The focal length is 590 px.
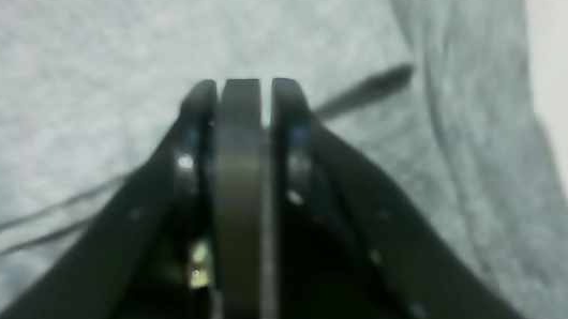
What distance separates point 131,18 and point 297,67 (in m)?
0.042

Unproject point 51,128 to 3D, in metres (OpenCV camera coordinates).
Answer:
(-0.054, -0.007, 0.139)

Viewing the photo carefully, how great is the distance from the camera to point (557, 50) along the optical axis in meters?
0.136

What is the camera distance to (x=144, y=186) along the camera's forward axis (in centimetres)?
9.0

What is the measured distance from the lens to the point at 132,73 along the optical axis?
0.140m

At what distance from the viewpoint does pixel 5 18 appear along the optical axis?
14.3 cm

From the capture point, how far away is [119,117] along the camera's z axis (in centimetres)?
13.9

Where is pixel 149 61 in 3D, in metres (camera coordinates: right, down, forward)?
(-0.032, -0.023, 0.141)

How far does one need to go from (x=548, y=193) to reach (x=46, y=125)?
11.6cm

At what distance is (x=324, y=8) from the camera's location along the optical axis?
0.139m

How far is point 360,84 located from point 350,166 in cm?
4.7

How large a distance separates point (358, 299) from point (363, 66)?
71 mm

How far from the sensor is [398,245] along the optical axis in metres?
0.075

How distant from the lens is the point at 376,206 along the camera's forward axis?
8.3cm

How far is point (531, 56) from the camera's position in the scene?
136mm

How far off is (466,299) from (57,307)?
4.6cm

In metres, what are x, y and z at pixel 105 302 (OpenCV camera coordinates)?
(-0.020, 0.016, 0.067)
